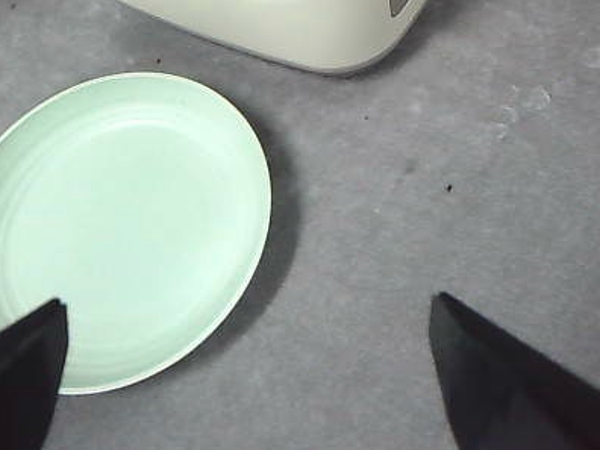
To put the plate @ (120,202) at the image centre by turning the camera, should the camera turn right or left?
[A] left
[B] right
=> A
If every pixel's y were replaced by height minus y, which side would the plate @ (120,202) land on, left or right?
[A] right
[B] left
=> B
